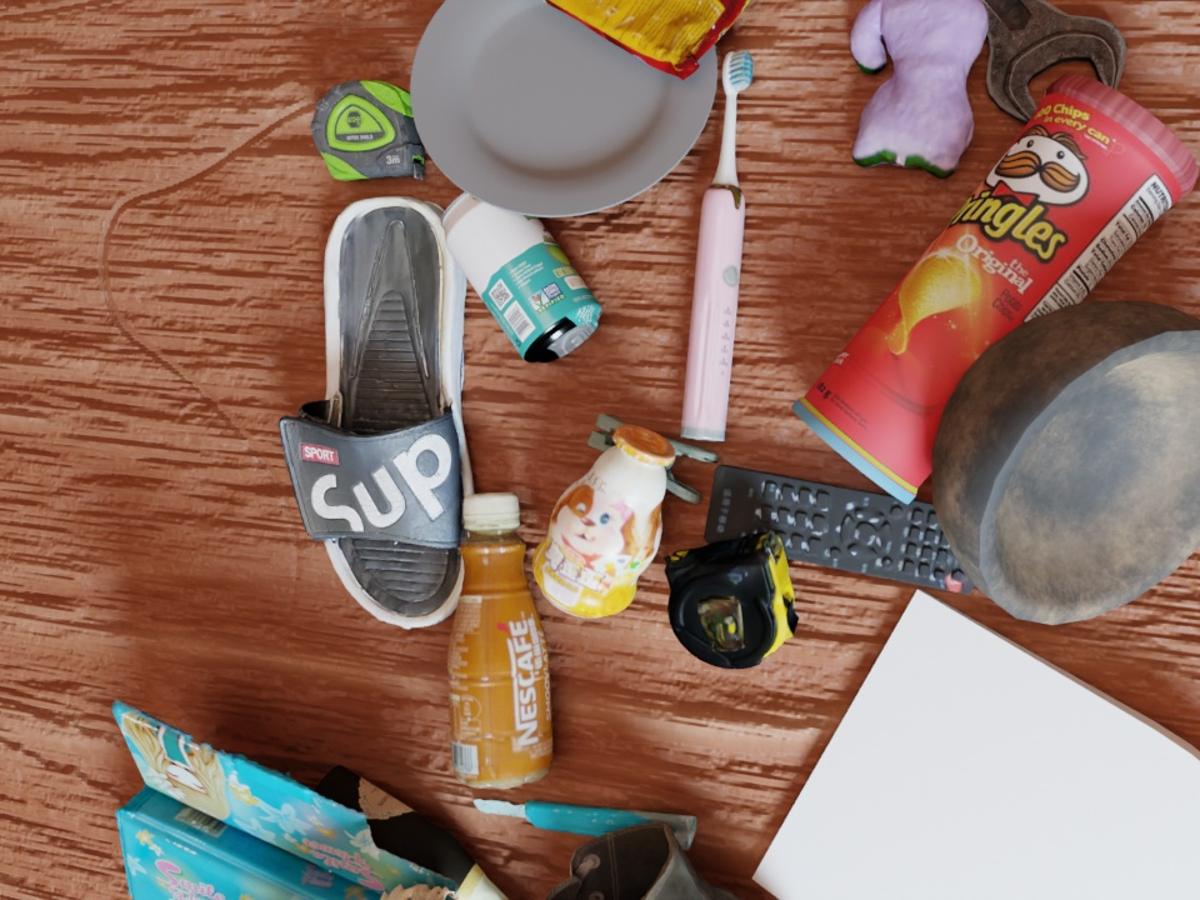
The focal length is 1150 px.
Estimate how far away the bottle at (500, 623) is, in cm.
67.1
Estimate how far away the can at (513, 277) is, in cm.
66.8
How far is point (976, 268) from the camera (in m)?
0.55
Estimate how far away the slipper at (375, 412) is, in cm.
68.9
